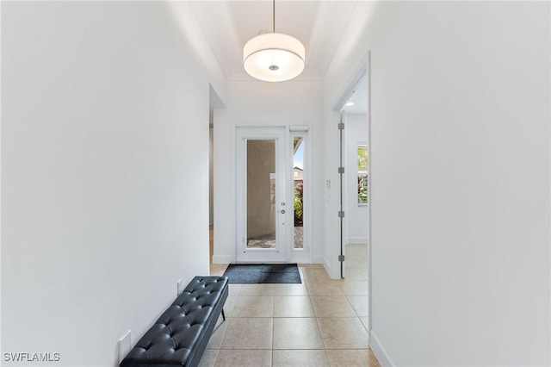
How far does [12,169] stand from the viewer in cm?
86

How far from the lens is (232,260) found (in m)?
4.32

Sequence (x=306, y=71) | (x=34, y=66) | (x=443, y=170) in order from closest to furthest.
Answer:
(x=34, y=66), (x=443, y=170), (x=306, y=71)

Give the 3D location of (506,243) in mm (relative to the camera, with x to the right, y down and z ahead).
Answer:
(822, 213, 891)

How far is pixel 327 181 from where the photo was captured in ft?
13.0

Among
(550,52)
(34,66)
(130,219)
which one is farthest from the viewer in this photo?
(130,219)

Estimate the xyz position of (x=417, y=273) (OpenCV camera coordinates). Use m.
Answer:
(0.82, 0.52, 1.44)

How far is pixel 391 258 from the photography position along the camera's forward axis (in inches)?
69.9

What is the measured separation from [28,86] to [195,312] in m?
1.66

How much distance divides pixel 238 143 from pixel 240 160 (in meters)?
0.30

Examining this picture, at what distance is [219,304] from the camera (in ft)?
7.02

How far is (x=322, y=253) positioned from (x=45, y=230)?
3.88 metres

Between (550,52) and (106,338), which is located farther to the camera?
(106,338)

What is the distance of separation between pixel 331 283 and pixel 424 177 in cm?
254

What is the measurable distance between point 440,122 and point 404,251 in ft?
2.67

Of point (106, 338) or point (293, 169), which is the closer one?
point (106, 338)

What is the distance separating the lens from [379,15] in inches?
77.7

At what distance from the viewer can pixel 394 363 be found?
1.72 metres

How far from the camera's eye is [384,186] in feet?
6.19

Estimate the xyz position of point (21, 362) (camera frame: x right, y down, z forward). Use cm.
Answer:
(-90, 64, 89)

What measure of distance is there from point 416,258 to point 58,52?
201 cm

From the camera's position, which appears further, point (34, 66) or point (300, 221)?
point (300, 221)

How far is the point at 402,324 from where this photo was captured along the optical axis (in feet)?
5.27
